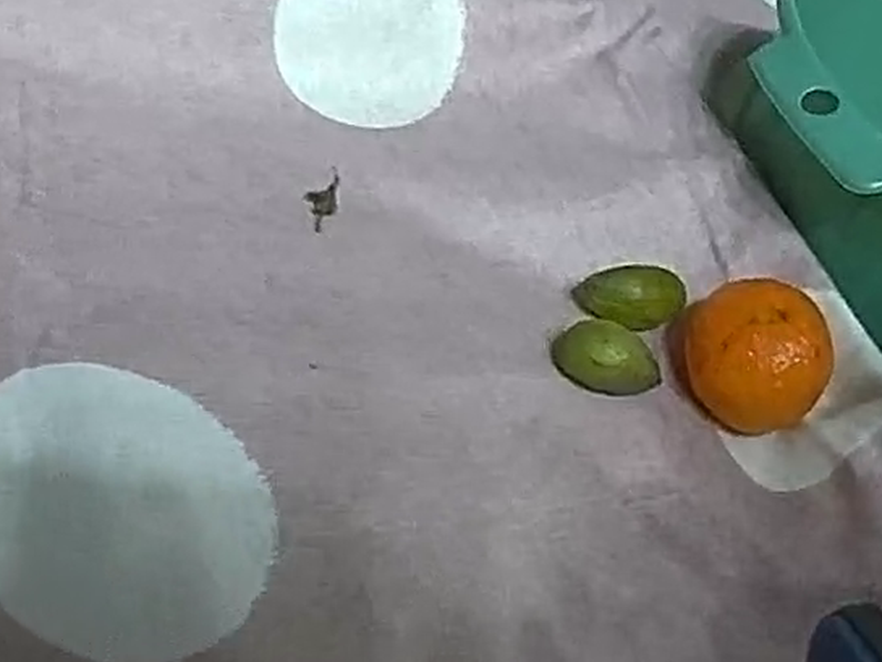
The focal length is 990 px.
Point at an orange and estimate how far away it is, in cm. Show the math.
Pixel: (754, 343)
Edges: (734, 282), (775, 429)
Size in pixels = √((775 - 734)² + (429 - 282)²) = 153 px
True size ≈ 4.2 cm
Depth = focal length × true size / size in pixels = 990 × 4.2 / 153 = 27.2 cm
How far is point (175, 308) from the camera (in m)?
0.235
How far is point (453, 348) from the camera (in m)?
0.260
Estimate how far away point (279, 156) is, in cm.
28.6
